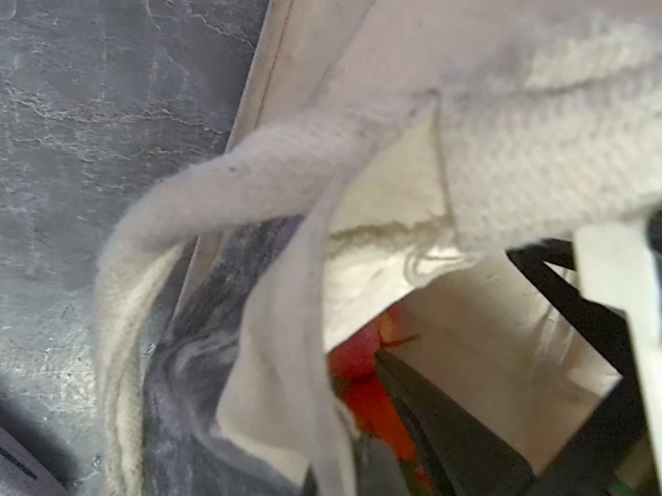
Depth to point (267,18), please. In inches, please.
11.4

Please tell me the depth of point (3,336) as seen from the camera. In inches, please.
11.5

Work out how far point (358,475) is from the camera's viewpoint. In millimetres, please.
88

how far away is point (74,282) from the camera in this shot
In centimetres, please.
29.7

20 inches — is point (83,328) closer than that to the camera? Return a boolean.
true

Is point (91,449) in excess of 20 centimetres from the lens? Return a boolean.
true

